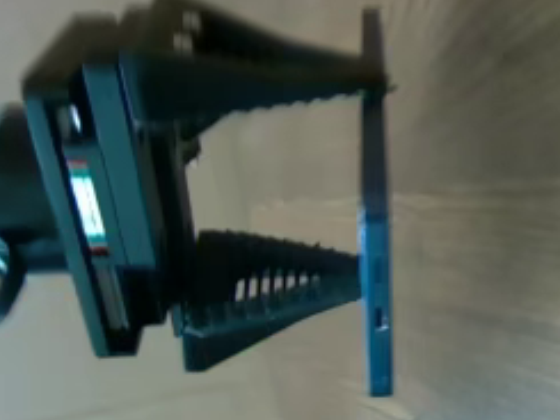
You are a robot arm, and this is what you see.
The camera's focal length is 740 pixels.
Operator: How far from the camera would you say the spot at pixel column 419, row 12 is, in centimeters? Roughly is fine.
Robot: Its depth is about 44 centimeters.
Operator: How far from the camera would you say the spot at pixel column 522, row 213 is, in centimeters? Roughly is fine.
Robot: Its depth is about 36 centimeters.
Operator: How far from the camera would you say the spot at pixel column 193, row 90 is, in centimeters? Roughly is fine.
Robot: Its depth is about 22 centimeters.
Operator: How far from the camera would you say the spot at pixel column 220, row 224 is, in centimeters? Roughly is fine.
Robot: Its depth is about 98 centimeters.
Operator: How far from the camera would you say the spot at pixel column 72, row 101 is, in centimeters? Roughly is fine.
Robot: Its depth is about 22 centimeters.
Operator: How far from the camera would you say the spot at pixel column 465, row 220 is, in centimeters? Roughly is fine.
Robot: Its depth is about 42 centimeters.
